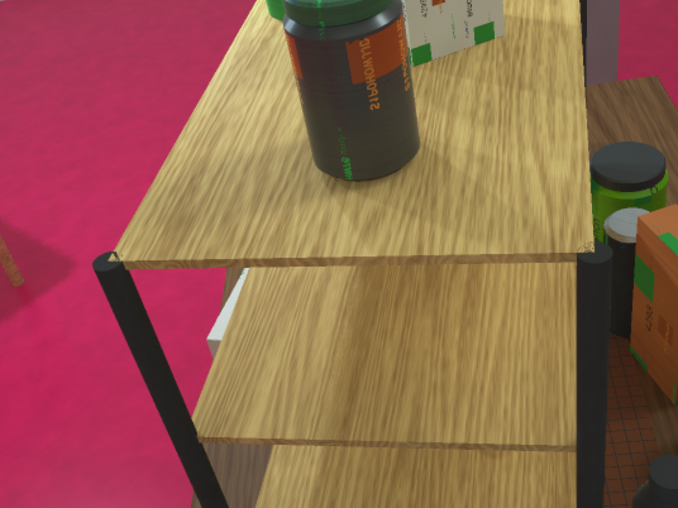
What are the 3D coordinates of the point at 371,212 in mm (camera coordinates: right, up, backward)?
(20, 25, -554)

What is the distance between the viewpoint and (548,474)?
78.3cm

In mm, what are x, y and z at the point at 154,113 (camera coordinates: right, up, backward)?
(-568, 436, -2797)

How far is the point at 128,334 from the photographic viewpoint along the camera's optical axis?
587 millimetres

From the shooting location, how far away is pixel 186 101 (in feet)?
9.26

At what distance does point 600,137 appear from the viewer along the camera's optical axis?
1.20m

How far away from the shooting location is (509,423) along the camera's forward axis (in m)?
0.62

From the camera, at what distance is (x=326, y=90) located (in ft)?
1.76

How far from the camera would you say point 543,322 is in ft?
2.27

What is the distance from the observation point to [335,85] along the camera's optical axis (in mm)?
533

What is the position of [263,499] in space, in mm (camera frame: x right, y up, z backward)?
(-69, -226, -817)

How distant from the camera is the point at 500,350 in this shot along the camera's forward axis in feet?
2.22

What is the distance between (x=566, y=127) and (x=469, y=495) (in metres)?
0.36
